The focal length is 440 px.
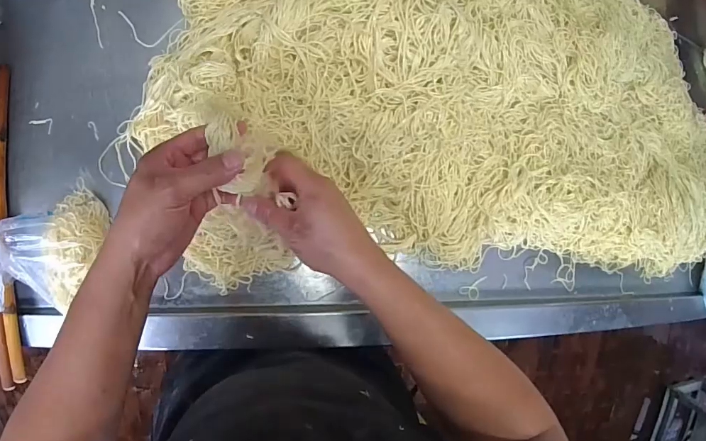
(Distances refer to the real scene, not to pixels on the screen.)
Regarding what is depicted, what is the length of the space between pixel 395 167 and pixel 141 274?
0.32 m

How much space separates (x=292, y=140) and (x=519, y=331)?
45.6cm

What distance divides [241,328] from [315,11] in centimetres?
41.0

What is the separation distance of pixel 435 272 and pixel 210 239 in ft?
1.05

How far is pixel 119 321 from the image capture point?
29.5 centimetres

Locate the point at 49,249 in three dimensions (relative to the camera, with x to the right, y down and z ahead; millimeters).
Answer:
(-385, 27, 462)

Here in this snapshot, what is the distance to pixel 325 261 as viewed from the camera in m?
0.38

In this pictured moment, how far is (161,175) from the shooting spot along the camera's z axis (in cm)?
30.1

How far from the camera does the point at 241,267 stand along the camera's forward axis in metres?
0.53

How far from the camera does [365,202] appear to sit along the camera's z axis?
57.7cm

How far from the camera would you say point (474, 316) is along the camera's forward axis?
2.160ft

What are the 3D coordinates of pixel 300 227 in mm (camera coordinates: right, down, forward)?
(-45, 6, 380)

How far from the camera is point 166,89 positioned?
0.48 metres

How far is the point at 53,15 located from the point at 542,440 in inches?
31.63

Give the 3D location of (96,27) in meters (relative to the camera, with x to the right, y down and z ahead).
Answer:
(-0.339, -0.293, 0.501)

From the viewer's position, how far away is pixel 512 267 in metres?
0.65

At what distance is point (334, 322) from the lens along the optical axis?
580 millimetres

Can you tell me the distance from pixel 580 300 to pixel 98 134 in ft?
2.63

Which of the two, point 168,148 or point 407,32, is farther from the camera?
point 407,32
